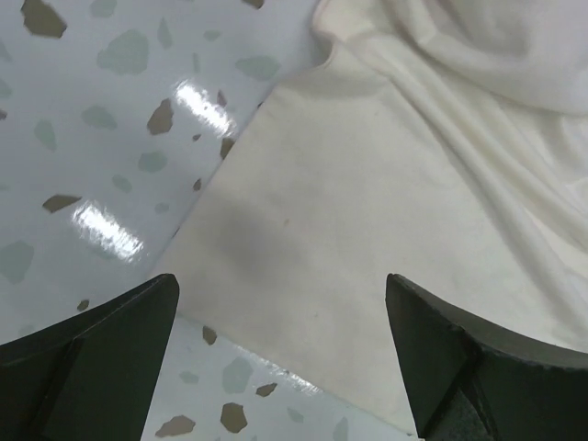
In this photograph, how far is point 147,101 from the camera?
0.628 ft

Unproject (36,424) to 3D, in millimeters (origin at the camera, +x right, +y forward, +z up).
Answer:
(-51, 68, -39)

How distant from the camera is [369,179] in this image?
8.88 inches

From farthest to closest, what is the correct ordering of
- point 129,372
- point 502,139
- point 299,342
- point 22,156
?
point 502,139 > point 299,342 > point 22,156 > point 129,372

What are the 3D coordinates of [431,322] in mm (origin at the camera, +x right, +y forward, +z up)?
(37, 99, -28)

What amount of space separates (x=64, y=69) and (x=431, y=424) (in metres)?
0.223

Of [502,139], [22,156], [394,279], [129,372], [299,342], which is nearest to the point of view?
[129,372]

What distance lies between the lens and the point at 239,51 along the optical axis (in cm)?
20.0

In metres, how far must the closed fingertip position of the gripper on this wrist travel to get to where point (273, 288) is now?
0.072

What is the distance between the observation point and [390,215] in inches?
9.11

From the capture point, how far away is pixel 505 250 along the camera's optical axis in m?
0.255

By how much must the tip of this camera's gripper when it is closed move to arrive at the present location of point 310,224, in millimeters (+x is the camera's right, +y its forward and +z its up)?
(15, 71, 24)

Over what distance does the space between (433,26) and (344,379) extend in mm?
218

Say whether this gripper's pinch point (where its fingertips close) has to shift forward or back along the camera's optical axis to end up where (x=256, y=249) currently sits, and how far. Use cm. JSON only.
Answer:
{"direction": "forward", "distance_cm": 6.5}

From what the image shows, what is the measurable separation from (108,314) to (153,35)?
15.7 centimetres

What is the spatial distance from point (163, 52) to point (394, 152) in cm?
14.6

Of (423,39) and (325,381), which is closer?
(423,39)

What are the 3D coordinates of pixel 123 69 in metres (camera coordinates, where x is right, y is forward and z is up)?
(-0.093, 0.187, 0.081)

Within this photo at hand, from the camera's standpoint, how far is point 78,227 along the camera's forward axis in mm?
190

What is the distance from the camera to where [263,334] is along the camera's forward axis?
0.219 metres

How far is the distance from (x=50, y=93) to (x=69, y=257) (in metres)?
0.085

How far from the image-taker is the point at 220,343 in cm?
21.4

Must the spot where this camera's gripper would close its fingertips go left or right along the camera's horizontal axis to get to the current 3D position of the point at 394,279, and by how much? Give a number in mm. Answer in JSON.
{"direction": "right", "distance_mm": 44}

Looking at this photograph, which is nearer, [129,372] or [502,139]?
[129,372]

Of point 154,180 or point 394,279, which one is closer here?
point 394,279

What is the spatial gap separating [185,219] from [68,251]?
63mm

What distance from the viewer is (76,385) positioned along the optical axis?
3.16 inches
